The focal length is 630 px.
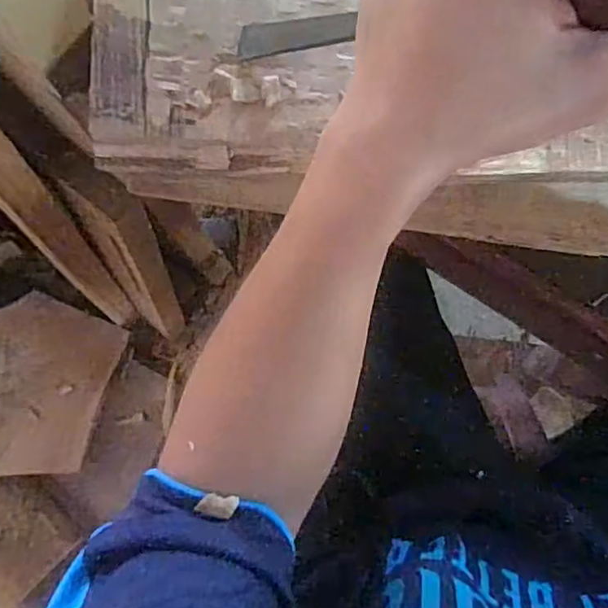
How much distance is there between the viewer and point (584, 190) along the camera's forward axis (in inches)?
13.14

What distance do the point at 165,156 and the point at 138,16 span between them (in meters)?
0.07

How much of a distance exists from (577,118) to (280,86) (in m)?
0.18

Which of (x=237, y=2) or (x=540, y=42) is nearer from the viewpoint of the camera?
(x=540, y=42)

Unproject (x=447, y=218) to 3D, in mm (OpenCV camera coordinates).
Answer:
(82, -49, 345)

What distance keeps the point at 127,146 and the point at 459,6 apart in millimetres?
208

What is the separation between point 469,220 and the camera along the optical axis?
0.34 meters

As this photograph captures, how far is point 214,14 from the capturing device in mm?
322

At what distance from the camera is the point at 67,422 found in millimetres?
1016

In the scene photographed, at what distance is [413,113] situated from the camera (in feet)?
0.63

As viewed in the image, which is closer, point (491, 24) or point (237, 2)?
point (491, 24)

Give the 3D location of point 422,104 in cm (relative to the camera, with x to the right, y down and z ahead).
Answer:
(3.8, -6.3, 19.0)

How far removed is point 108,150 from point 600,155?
25.5 cm

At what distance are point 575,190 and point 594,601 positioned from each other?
226 mm

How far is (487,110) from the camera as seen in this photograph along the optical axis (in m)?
0.18

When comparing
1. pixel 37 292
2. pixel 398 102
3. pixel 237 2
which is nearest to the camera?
pixel 398 102

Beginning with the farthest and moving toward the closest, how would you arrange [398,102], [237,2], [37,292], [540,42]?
[37,292] > [237,2] > [398,102] > [540,42]

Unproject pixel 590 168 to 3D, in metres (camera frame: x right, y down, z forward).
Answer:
(0.150, -0.072, 0.310)

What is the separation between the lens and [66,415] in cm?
101.6

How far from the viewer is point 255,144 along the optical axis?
0.32m

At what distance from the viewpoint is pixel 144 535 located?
0.29 m

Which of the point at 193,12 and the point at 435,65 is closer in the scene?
the point at 435,65

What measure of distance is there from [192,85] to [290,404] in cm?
17.0
